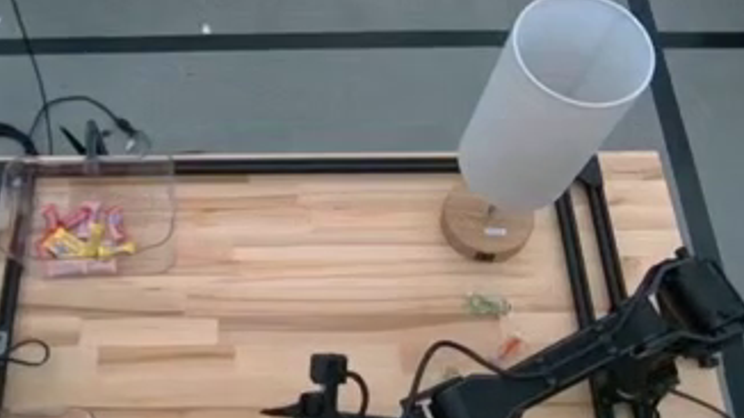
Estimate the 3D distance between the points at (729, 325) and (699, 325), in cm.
2.5
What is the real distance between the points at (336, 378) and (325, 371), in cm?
1.9
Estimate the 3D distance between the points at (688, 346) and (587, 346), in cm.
9.0
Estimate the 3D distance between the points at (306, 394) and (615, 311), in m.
0.327
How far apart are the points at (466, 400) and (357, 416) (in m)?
0.128
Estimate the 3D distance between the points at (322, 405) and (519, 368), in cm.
21.8
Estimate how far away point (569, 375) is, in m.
0.671
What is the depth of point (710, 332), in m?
0.675
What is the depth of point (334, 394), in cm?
80.7
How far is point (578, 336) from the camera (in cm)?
67.3
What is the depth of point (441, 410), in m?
0.715
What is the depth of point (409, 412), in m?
0.714
